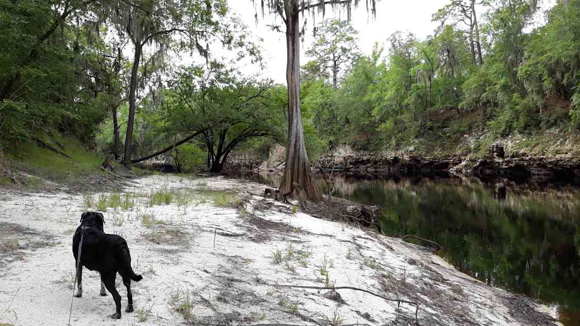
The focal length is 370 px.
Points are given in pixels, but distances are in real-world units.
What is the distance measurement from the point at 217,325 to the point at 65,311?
3.72ft

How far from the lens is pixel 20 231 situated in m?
4.88

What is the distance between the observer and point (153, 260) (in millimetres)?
4253

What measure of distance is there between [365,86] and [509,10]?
60.4 ft

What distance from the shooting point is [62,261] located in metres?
3.81

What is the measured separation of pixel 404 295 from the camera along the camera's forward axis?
4809 mm

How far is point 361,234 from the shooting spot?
839cm

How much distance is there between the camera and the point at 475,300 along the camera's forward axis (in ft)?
18.7

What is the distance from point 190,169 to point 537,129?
27.4m

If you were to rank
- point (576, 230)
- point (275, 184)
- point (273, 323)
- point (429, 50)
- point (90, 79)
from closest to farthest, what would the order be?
point (273, 323) < point (576, 230) < point (90, 79) < point (275, 184) < point (429, 50)

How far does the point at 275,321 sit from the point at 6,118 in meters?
10.9

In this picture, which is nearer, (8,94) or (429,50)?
(8,94)

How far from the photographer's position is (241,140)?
29.2m

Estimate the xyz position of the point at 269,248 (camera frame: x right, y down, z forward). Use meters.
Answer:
(-0.31, 1.31, 5.70)

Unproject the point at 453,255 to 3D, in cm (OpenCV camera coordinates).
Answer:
(392, 223, 905)

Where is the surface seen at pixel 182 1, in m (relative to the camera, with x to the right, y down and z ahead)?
(-5.47, -8.21, 19.02)

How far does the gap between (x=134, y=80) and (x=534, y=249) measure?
67.0 ft

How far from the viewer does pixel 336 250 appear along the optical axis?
6.29 meters

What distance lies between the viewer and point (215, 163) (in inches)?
1173

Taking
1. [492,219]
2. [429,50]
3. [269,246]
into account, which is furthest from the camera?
[429,50]

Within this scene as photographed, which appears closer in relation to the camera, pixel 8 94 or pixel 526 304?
pixel 526 304

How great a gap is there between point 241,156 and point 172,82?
38543mm

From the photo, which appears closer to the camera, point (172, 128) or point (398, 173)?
point (172, 128)
